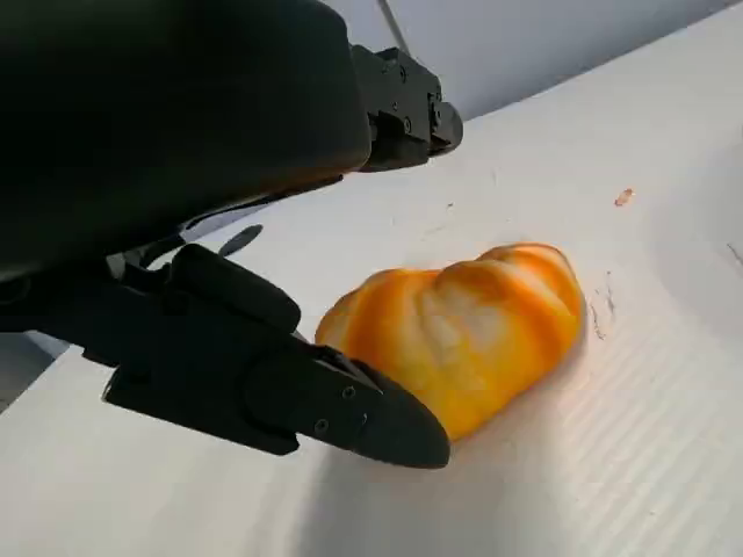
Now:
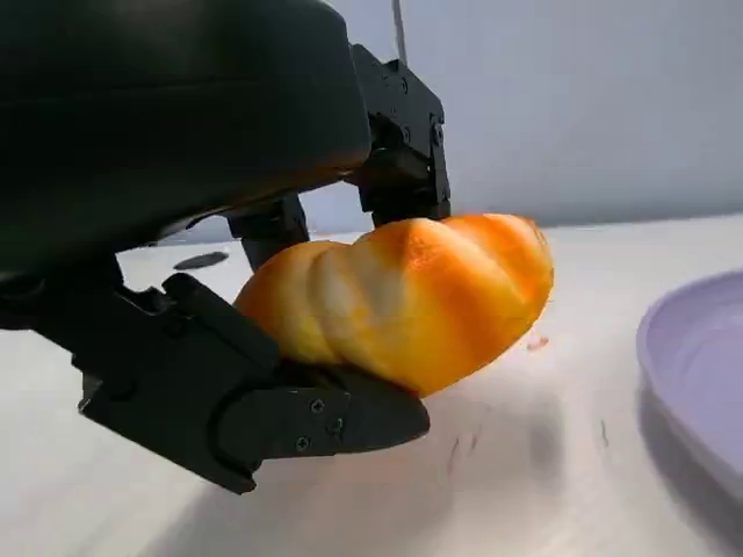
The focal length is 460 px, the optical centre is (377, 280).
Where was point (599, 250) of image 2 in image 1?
[639, 91]
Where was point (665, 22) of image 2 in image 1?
out of view
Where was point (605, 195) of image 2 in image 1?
[624, 30]
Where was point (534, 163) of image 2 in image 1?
[538, 24]
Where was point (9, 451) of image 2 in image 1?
[184, 469]
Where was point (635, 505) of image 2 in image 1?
out of view
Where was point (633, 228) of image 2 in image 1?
[665, 54]
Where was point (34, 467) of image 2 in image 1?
[213, 475]
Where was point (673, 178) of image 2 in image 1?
out of view
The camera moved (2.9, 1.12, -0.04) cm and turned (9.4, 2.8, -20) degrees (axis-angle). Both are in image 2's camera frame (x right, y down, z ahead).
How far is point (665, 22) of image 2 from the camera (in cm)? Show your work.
Match in image 1: out of view, so can't triangulate
Depth by eye: about 34.1 cm
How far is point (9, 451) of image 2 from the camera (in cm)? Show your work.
Match in image 1: (184, 469)
Lens distortion: small
Corrected for the turn = (184, 469) rotated by (-9.4, -2.8, 20) degrees = (69, 476)
Parallax in x = 69 - 9 = 60 px
Pixels from centre = 69 - 377 = -308 px
Depth = (focal length * move right - pixels from centre * move ahead) / parallax = (460 * 2.9 - (-308) * (-0.04)) / 60 = (1334 - 12.32) / 60 = 1321.68 / 60 = 22.0 cm
